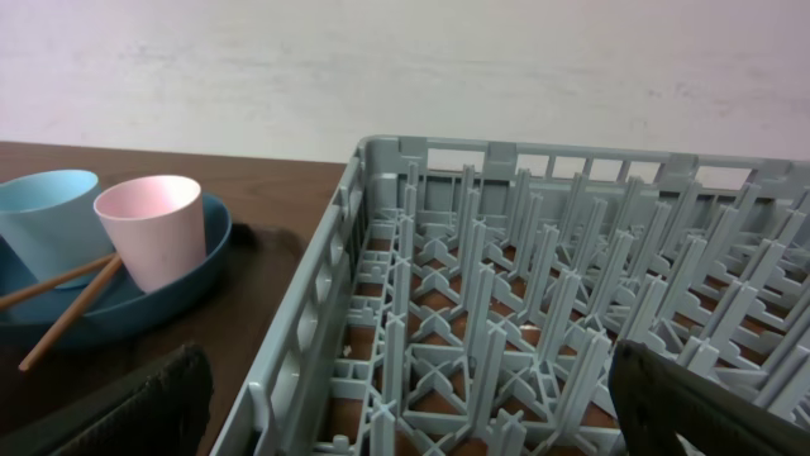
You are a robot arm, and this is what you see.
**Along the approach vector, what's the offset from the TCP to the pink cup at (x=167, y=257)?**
20.1 centimetres more.

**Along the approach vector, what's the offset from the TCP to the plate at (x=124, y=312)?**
15.6 centimetres more.

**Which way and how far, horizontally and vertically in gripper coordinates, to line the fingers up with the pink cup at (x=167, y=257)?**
Shift 18.0 centimetres left and 8.1 centimetres down.

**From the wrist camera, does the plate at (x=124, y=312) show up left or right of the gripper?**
Left!

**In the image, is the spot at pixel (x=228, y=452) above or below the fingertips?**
The spot at pixel (x=228, y=452) appears below the fingertips in the image.

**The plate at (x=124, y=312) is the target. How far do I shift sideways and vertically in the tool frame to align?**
The gripper should go 19.1 centimetres left and 9.8 centimetres down.

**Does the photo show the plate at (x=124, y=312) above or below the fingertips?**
The plate at (x=124, y=312) appears above the fingertips in the photo.

